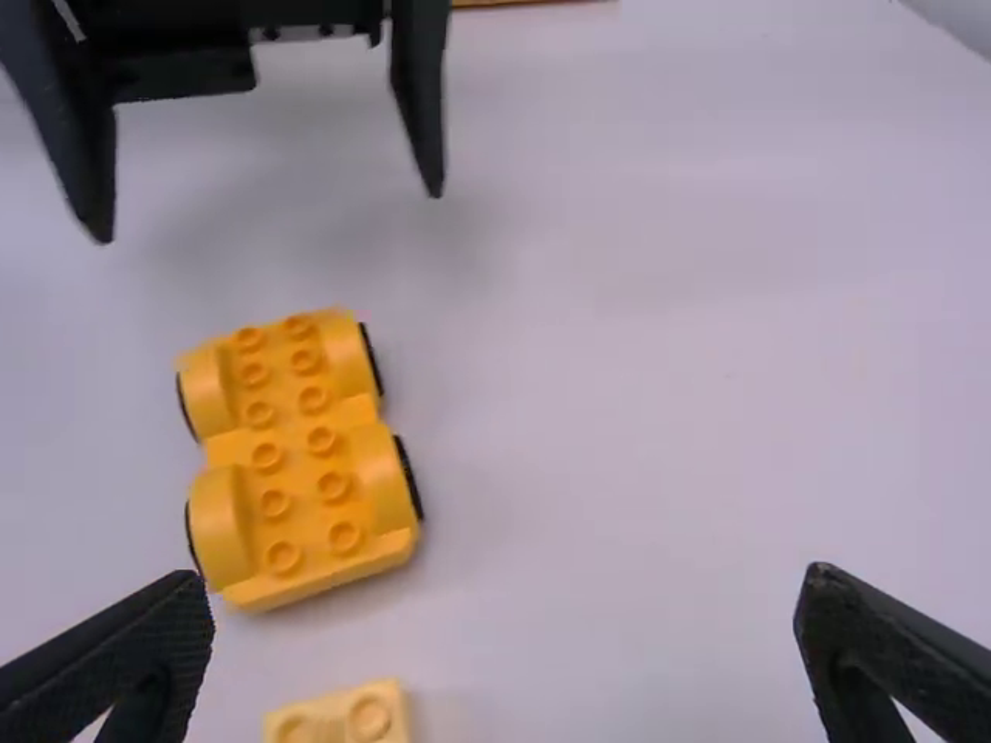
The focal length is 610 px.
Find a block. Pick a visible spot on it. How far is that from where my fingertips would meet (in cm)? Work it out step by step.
Where the fingertips would meet: pixel (501, 601), depth ≈ 9.5 cm
Block: pixel (339, 715), depth ≈ 13.6 cm
Ahead = object depth − fingertip depth = 13.6 − 9.5 = 4.1 cm
Right of the fingertips ≈ -3.6 cm
Down from the fingertips ≈ 4.1 cm
Distance = √(ahead² + right² + down²) = √(4.1² + (-3.6)² + 4.1²) = 6.8 cm
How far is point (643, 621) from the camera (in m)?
0.17
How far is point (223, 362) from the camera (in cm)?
18.5
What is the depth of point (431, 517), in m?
0.19
